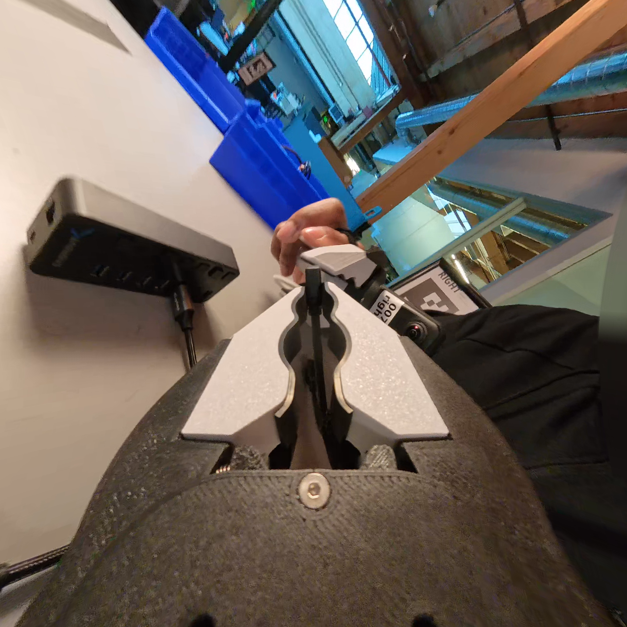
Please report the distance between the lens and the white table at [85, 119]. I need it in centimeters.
23.5 centimeters
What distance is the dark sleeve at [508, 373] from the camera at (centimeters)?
31.9 centimeters
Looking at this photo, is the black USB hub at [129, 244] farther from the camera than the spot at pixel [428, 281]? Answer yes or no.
no
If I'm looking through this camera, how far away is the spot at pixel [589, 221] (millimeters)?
2189 millimeters
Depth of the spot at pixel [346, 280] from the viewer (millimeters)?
219 millimeters
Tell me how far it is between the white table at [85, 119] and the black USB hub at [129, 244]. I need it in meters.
0.195 meters
